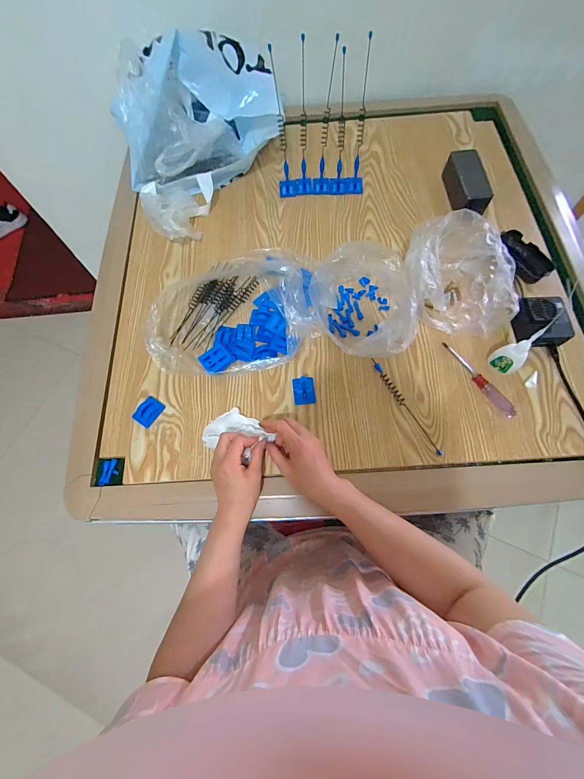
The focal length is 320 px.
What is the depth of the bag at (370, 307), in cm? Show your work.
Edges: (364, 241), (364, 357)
True size parallel to the image plane: about 18.9 cm
Size in pixels = 357 - 241 = 116 px
Depth = focal length * true size / size in pixels = 320 * 18.9 / 116 = 52.1 cm
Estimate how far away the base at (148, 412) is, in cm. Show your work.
Edges: (158, 399), (138, 424)
True size parallel to the image plane: about 5.0 cm
Size in pixels = sqrt((158 - 138)^2 + (424 - 399)^2) = 32 px
Depth = focal length * true size / size in pixels = 320 * 5.0 / 32 = 50.0 cm
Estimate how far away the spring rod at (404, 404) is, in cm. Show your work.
Edges: (372, 359), (439, 456)
True size parallel to the image plane: about 18.4 cm
Size in pixels = sqrt((439 - 372)^2 + (456 - 359)^2) = 118 px
Depth = focal length * true size / size in pixels = 320 * 18.4 / 118 = 49.9 cm
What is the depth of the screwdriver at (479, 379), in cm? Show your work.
Edges: (442, 344), (514, 416)
True size parallel to the image plane: about 16.3 cm
Size in pixels = sqrt((514 - 442)^2 + (416 - 344)^2) = 102 px
Depth = focal length * true size / size in pixels = 320 * 16.3 / 102 = 51.1 cm
